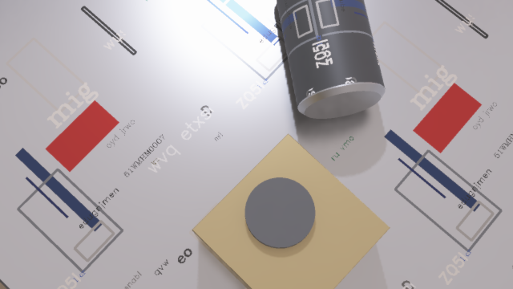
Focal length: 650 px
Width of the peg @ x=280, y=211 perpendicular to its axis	5 centimeters
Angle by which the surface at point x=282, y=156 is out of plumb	90°
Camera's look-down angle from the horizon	75°
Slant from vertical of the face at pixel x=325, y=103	0°
